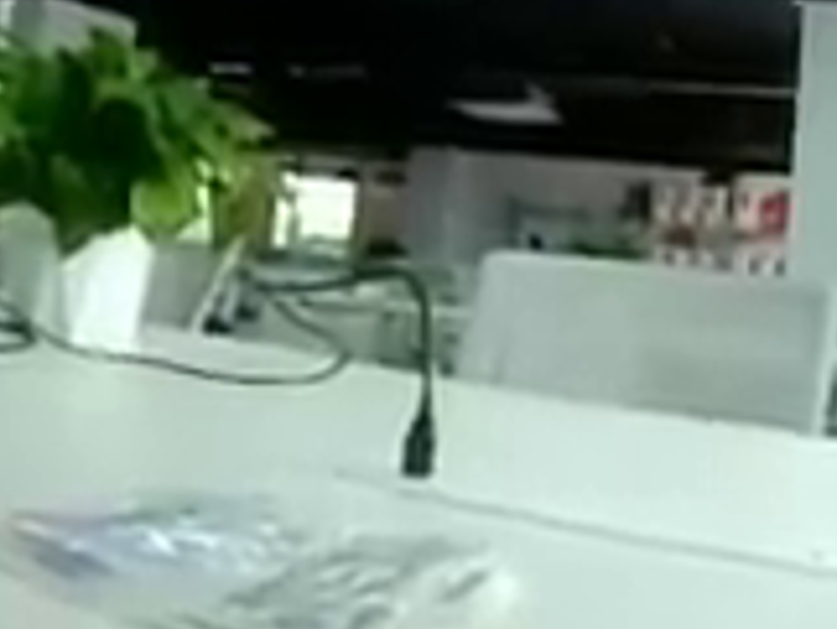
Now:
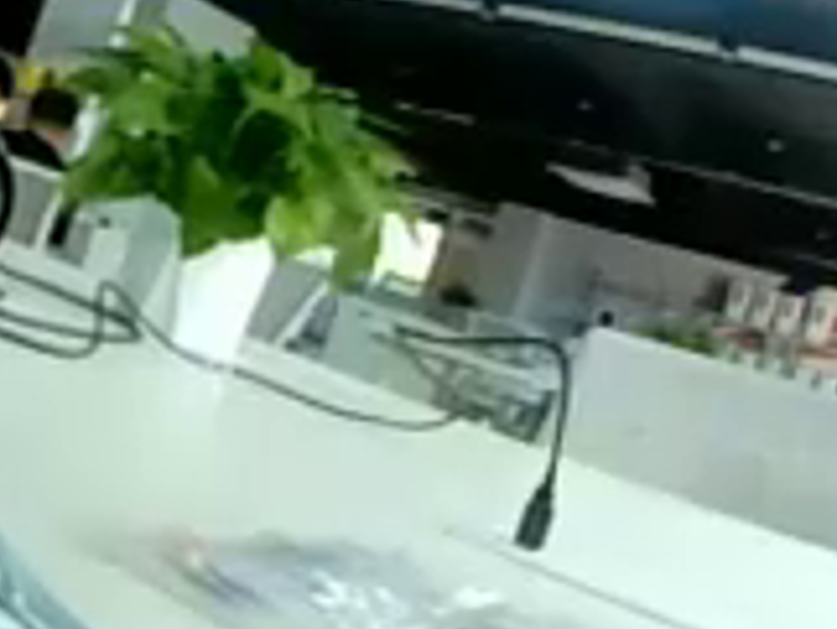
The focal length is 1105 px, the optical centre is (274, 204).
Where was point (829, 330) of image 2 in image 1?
[756, 214]
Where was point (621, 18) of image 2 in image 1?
out of view
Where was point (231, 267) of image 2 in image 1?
[111, 259]
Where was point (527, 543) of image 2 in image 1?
[414, 472]
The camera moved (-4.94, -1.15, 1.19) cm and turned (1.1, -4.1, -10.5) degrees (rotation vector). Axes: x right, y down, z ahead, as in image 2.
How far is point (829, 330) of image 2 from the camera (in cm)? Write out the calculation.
Same point in image 1: (756, 214)
Lens distortion: too large to triangulate
Depth ≈ 471.1 cm
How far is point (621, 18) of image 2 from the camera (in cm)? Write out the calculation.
Same point in image 1: out of view, so can't triangulate
Depth ≈ 463.5 cm
